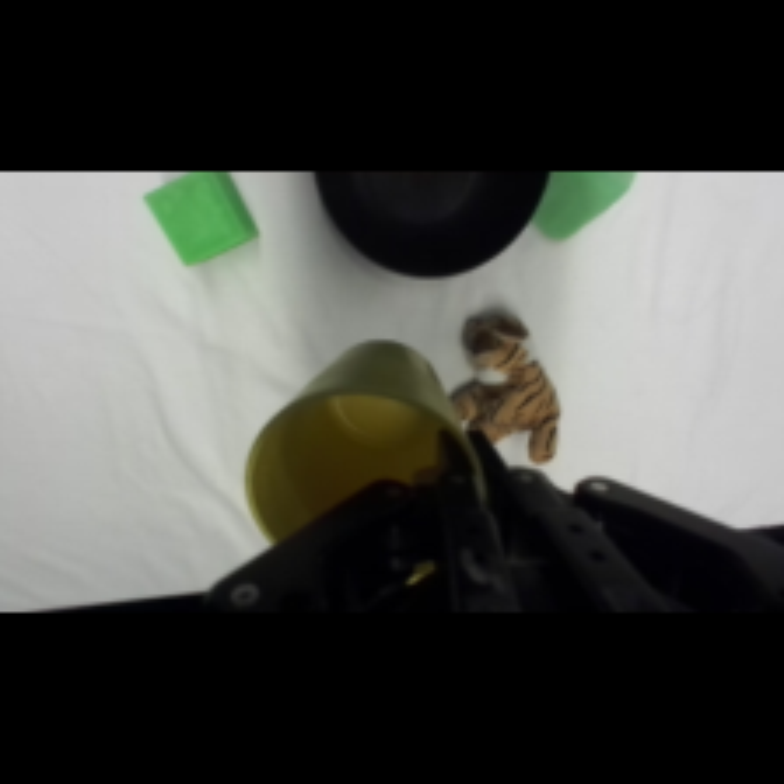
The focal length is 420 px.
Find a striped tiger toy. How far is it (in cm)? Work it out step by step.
Location: (509, 393)
Edges: (463, 390), (554, 390)
Span in pixels = 554 - 463 = 91 px
True span ≈ 8.5 cm
Depth = focal length × true span / span in pixels = 420 × 8.5 / 91 = 39.2 cm
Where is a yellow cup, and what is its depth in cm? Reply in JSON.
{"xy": [379, 411], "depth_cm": 21.0}
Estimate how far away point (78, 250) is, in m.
0.365
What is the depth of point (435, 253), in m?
0.351
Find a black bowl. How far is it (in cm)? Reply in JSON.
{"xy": [421, 225], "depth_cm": 37.1}
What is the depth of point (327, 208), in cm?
31.4
